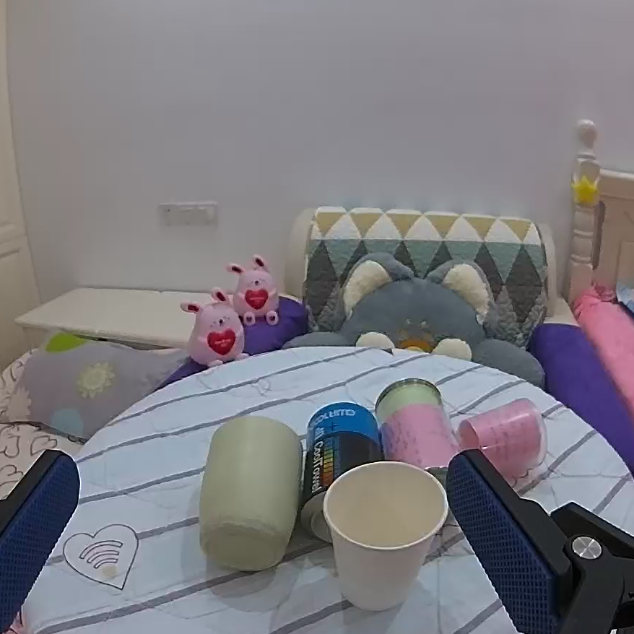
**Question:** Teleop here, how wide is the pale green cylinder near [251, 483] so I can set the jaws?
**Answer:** 0.069 meters.

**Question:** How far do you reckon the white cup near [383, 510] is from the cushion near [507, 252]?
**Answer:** 0.980 meters.

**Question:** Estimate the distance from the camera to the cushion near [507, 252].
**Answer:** 1.008 meters.

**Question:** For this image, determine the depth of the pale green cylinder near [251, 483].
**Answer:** 0.294 meters.

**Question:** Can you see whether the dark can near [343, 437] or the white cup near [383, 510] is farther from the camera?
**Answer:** The dark can.

